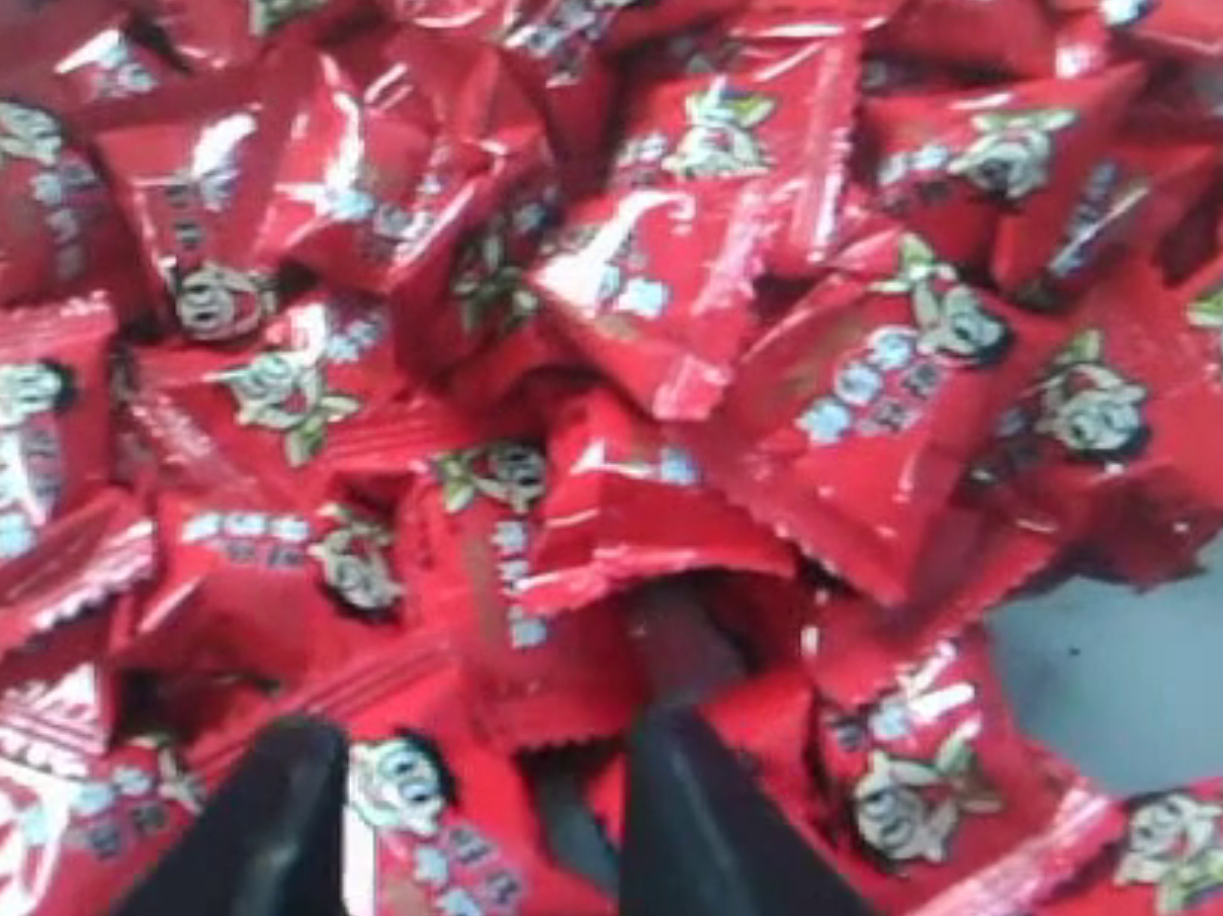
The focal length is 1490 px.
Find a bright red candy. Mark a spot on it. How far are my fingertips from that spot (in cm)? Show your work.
Where the fingertips would meet: pixel (485, 816), depth ≈ 12.0 cm
Bright red candy: pixel (851, 423), depth ≈ 15.7 cm
Forward = object depth - fingertip depth = 15.7 - 12.0 = 3.7 cm
Right of the fingertips ≈ 3.8 cm
Down from the fingertips ≈ -3.2 cm
Straight-line distance = sqrt(forward^2 + right^2 + down^2) = sqrt(3.7^2 + 3.8^2 + (-3.2)^2) = 6.2 cm
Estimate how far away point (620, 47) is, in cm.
18.2
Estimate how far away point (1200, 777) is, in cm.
16.7
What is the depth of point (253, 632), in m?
0.16
